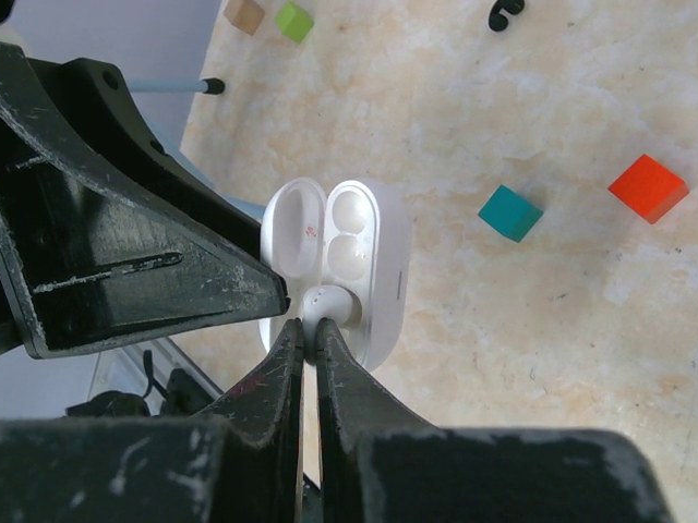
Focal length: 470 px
(1) Where in the image do you see the case, and how far from the camera (in mm)?
Solution: <376, 262>, 146 mm
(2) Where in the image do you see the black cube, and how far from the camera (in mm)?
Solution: Not found
(3) Depth of pixel <13, 191> from the viewer?
Solution: Approx. 139 mm
(4) Point to the can, then give the depth in mm.
Solution: Not found
(5) Point to a glossy white earbud.
Solution: <331, 304>
(6) What is the distance between pixel <123, 133> and pixel <457, 161>, measured point to point?
Solution: Approx. 248 mm
(7) Locate a red cube and estimate the distance from the camera (mm).
Solution: <648, 186>, 253 mm
